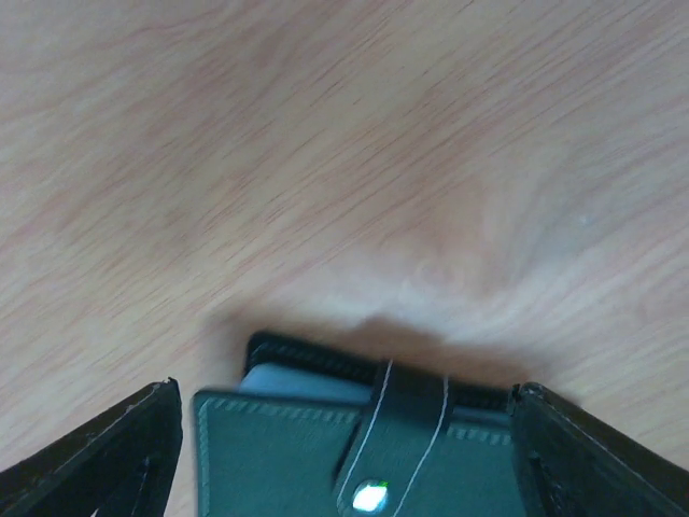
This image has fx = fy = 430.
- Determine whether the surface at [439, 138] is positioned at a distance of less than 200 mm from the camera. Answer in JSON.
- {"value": true}
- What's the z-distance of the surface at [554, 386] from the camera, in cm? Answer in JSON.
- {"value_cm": 12.6}
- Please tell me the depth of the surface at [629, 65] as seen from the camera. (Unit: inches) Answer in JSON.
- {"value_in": 3.8}
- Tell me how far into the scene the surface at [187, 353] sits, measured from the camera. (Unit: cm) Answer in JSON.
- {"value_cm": 13.6}
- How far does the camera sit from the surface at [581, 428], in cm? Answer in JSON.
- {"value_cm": 6.8}
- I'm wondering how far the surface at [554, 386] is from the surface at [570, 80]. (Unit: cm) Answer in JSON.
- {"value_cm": 8.6}
